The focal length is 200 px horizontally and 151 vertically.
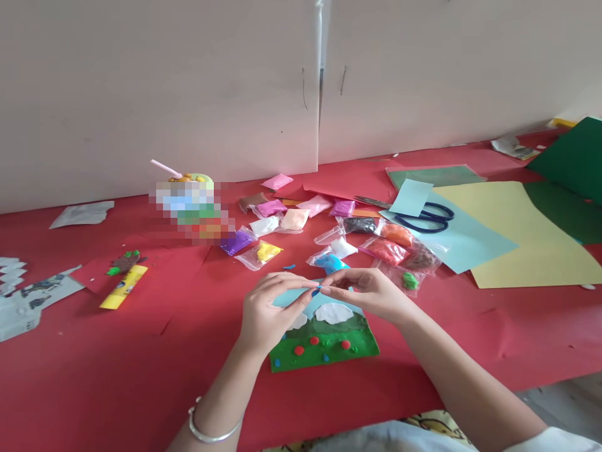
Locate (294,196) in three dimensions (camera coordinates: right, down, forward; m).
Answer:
(-0.017, -0.095, 0.499)

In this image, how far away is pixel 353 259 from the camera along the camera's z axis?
37.5 centimetres

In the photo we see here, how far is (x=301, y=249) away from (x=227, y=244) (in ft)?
0.489

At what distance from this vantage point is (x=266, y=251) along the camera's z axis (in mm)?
384

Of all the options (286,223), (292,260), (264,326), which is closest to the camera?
(264,326)

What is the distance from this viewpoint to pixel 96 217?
492 millimetres

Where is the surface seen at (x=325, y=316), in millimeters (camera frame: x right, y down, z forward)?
(38, 186, 313)

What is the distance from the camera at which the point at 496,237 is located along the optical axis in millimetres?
371

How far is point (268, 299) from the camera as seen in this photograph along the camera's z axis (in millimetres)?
227

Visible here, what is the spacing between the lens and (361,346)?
282 millimetres

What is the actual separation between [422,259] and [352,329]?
19.0cm

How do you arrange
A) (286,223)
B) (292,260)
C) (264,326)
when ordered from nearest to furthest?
1. (264,326)
2. (292,260)
3. (286,223)

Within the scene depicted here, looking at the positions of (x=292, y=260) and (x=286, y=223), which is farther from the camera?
(x=286, y=223)

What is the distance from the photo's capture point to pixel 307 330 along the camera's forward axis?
0.302 metres

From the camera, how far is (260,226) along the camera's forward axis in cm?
42.8

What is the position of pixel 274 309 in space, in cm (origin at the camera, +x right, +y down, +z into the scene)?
(-3.1, 12.6, 22.9)

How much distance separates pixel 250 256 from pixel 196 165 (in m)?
0.312

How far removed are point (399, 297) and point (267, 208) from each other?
328 millimetres

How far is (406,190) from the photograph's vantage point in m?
0.465

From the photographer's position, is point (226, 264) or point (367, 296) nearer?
point (367, 296)

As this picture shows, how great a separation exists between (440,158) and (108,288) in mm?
857

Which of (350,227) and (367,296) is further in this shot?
(350,227)

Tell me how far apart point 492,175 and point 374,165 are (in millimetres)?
275
